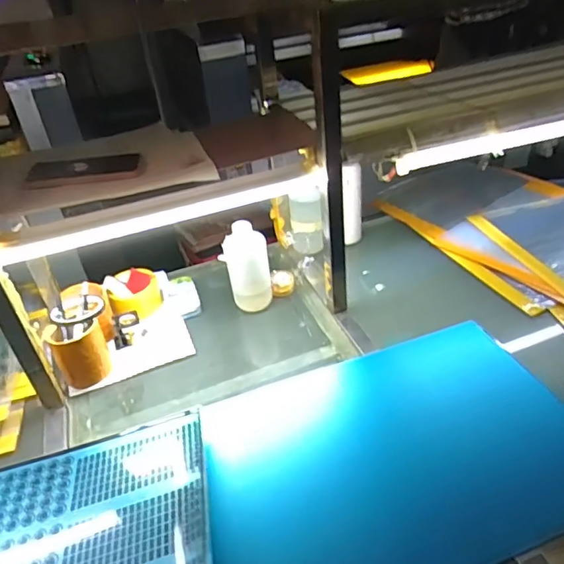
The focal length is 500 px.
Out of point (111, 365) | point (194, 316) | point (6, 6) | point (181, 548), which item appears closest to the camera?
point (181, 548)

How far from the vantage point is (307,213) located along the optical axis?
108.8 cm

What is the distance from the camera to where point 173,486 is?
62.7 centimetres

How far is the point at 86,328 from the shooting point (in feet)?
2.749

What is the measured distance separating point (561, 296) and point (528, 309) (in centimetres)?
7.2

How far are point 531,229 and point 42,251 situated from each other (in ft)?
3.506

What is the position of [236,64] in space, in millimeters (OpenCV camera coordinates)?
(-163, -780, 1803)

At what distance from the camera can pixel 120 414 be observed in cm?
79.6

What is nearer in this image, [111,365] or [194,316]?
[111,365]

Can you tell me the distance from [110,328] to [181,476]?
0.378 metres

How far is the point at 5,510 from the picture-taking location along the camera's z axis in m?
0.662

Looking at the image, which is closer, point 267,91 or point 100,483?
point 100,483

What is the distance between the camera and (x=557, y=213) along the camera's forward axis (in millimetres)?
1184

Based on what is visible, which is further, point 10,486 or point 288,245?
point 288,245

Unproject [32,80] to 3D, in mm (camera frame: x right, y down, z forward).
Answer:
(-782, -630, 1572)

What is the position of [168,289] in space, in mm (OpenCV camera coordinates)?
(-230, 15, 1016)

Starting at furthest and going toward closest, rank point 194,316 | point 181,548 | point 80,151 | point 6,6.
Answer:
point 6,6 → point 194,316 → point 80,151 → point 181,548

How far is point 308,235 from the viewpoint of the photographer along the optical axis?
42.02 inches

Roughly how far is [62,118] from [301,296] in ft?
3.798

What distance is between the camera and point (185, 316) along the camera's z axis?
96.7 centimetres

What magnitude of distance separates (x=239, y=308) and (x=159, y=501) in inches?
16.28

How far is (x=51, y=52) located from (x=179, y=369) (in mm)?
1431

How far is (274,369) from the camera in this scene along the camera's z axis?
33.41 inches
